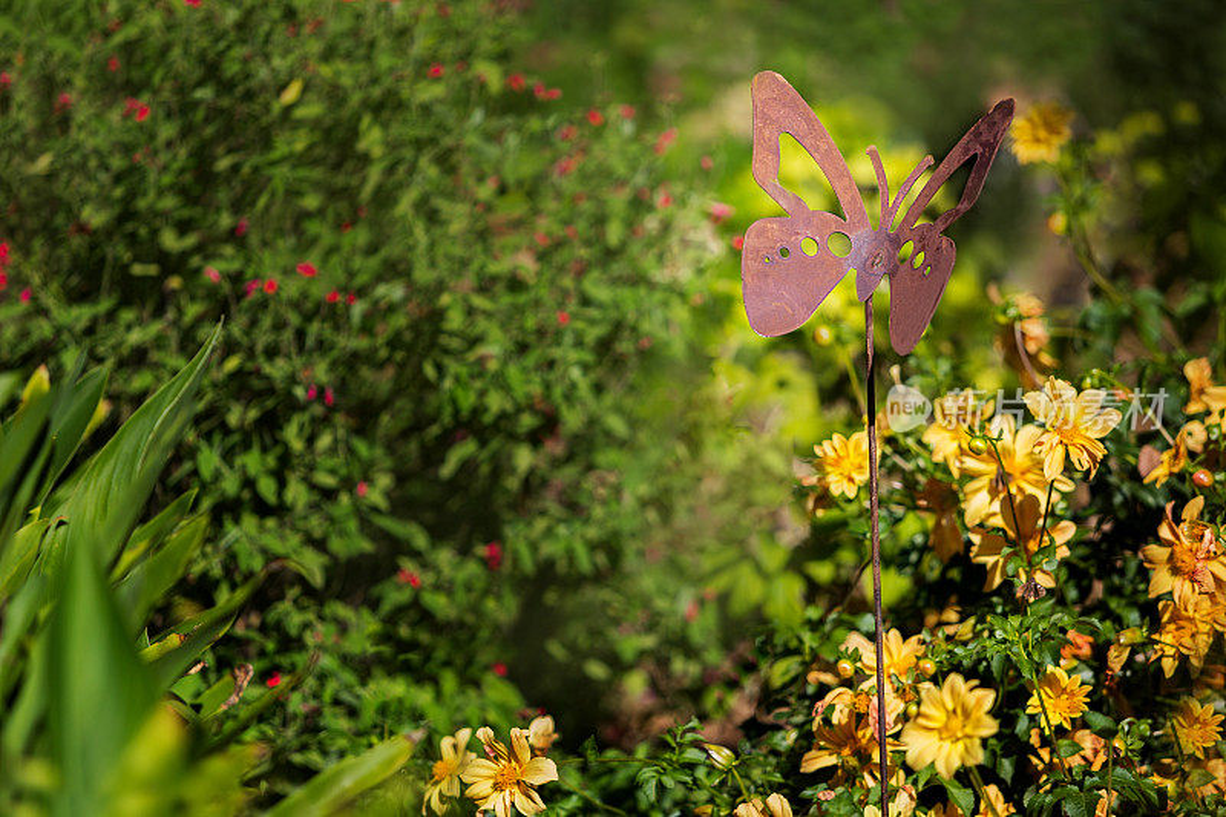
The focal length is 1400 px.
Do you think pixel (1088, 529) or the butterfly antenna at (881, 189) is closer to the camera? Answer: butterfly antenna at (881, 189)
Report the point-to-point distance between the butterfly antenna at (881, 189) and the pale yellow flower at (950, 725). I need it in centimeters. Answer: 44
what is distance of the yellow flower at (1013, 471) to the camera
I need it in centimeters. Answer: 119
Is the pale yellow flower at (950, 725) further away from the camera than pixel (911, 503)? Answer yes or no. Answer: No
How much distance separates the camera from pixel (219, 29)? I need it in centimeters. Answer: 161
